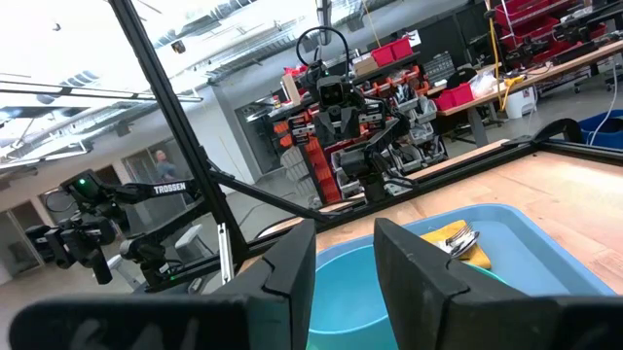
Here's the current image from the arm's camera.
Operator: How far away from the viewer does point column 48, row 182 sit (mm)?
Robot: around 4811 mm
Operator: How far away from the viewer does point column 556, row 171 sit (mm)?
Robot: around 559 mm
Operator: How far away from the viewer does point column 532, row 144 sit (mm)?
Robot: around 674 mm
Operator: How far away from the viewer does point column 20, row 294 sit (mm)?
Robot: around 4044 mm
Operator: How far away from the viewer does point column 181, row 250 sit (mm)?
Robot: around 1955 mm
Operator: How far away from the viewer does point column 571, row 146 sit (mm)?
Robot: around 590 mm
